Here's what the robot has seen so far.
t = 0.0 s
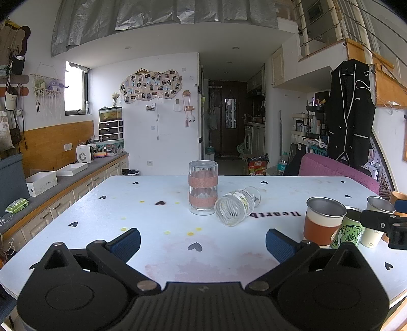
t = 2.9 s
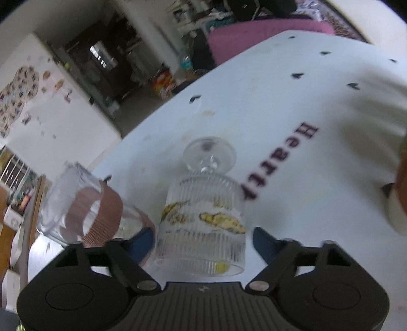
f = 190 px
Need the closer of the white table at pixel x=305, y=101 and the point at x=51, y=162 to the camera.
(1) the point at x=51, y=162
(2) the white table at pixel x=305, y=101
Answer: 2
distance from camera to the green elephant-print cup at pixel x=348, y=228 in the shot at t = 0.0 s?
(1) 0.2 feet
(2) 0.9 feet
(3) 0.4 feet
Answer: 2
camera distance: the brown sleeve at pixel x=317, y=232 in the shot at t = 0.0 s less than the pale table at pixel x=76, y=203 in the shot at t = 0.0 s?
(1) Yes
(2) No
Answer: 1
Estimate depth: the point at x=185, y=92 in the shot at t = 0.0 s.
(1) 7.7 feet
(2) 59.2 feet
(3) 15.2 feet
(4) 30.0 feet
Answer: 1
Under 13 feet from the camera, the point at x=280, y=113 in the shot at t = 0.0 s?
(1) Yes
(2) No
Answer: 1
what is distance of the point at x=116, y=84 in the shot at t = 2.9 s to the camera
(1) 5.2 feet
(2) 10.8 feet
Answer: 2
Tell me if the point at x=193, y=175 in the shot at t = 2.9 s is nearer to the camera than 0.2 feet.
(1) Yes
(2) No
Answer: 2
